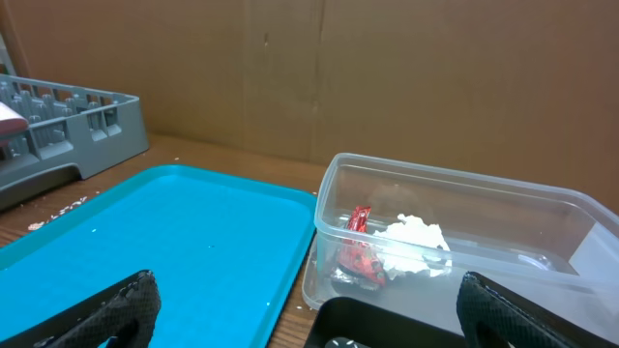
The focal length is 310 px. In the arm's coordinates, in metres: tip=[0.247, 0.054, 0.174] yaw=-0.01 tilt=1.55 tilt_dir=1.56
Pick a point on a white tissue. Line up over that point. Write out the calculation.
White tissue: at (409, 231)
Spot straight below the gripper: below the picture
Gap right in the picture ≈ 0.139 m
Gap up in the picture ≈ 0.242 m
Picture right, in the arm's axes = (cos(yaw), sin(yaw)) = (cos(-0.01), sin(-0.01)) = (1.000, -0.010)
Picture up, in the arm's axes = (-sin(yaw), cos(yaw)) = (0.010, 1.000)
Move = gap right × picture right + gap up × picture up = 0.139 × (1.000, -0.010) + 0.242 × (0.010, 1.000) = (0.141, 0.241) m
Goal = tip + move = (0.247, 0.054) + (0.141, 0.241) = (0.388, 0.295) m
Length of the move = √(0.141² + 0.241²) = 0.279 m
Lined up to begin with (within 0.02 m)? 0.279 ≥ 0.02, so no
